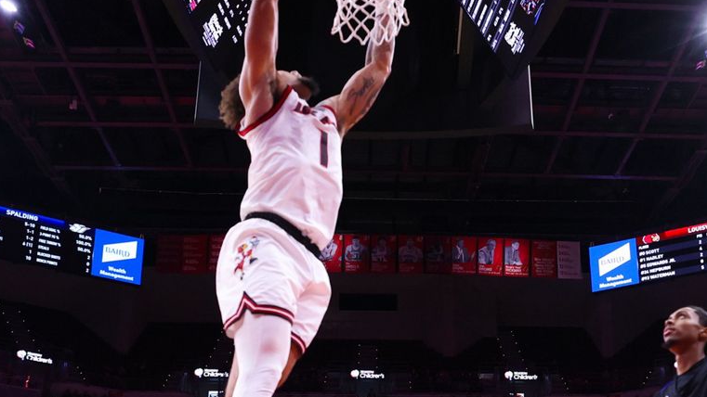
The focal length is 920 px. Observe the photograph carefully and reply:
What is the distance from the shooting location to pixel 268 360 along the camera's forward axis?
2778 mm

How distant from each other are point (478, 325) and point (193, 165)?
25.8 feet

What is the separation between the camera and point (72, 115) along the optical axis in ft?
53.3

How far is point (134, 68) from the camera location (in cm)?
1417

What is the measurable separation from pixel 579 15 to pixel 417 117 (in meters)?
6.86

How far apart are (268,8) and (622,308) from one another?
774 inches

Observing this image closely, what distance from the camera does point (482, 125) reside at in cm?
753

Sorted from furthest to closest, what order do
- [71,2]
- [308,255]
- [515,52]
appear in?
1. [71,2]
2. [515,52]
3. [308,255]

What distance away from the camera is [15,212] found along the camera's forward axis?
17898 mm

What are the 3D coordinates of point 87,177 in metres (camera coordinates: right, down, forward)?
(-5.65, -0.45, 19.80)

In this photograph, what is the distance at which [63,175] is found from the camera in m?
19.2

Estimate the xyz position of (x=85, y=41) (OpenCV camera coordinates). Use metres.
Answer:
(-4.07, -2.40, 14.03)

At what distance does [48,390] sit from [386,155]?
836 cm

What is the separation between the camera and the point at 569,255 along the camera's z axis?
70.7 feet

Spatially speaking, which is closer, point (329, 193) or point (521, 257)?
point (329, 193)

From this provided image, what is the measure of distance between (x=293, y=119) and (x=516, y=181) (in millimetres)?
17031

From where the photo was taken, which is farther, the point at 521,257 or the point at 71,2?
the point at 521,257

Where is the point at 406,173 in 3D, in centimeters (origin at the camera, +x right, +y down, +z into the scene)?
(103, -48, 1793)

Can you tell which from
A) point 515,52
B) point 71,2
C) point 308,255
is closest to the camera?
point 308,255

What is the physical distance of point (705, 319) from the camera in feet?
11.8

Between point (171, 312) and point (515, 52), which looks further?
point (171, 312)

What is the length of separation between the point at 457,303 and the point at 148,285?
23.4ft

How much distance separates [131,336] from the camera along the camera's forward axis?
21136 millimetres
